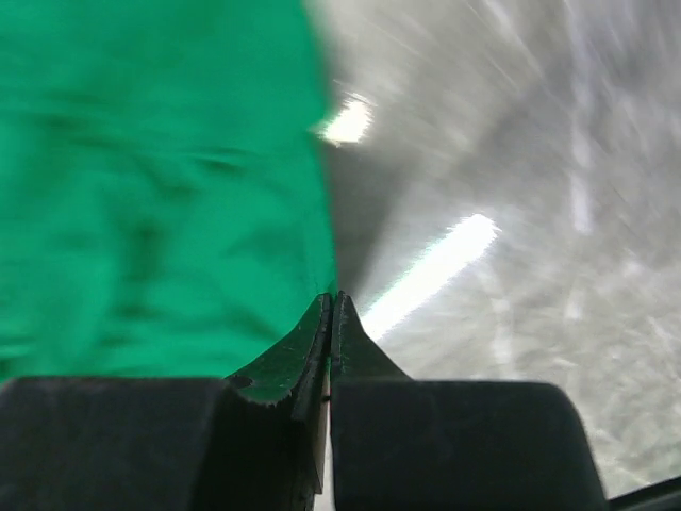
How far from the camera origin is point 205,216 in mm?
219

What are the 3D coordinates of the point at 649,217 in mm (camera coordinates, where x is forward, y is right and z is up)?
(164, 119, 14)

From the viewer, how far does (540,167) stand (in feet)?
0.55

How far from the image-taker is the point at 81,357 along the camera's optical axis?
0.28 metres

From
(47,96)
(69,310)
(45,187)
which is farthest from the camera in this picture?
(69,310)

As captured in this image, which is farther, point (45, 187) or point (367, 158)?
point (45, 187)

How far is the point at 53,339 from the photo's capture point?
0.29 metres

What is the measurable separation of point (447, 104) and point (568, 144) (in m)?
0.05

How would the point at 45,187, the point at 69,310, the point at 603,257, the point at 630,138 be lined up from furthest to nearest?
1. the point at 69,310
2. the point at 45,187
3. the point at 603,257
4. the point at 630,138

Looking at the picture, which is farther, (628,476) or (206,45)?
(628,476)

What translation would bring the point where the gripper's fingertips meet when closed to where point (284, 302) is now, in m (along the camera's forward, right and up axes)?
(0.080, -0.030, -0.009)

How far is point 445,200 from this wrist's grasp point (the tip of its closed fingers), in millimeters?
73

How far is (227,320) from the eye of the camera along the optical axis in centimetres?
24.5

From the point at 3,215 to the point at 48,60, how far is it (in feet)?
0.36

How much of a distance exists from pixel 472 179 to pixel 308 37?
0.09 metres

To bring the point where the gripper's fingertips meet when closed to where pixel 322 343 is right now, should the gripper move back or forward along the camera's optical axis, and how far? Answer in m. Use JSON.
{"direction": "back", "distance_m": 0.047}

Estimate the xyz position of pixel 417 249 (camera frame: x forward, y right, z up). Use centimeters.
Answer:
(20.0, 3.3, 0.2)

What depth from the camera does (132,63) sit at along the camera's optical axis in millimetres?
192

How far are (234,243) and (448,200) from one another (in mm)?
112

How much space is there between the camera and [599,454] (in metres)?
0.22

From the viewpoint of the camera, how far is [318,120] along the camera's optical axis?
0.18 meters

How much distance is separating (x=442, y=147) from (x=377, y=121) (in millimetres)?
30

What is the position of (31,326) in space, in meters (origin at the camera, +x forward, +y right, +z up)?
(0.291, -0.224, -0.051)

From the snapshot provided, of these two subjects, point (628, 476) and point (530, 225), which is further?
point (628, 476)

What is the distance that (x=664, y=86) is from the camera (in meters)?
0.14

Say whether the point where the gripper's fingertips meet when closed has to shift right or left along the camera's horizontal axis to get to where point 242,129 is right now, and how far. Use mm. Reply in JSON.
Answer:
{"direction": "left", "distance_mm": 44}

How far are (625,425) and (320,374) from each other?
205 millimetres
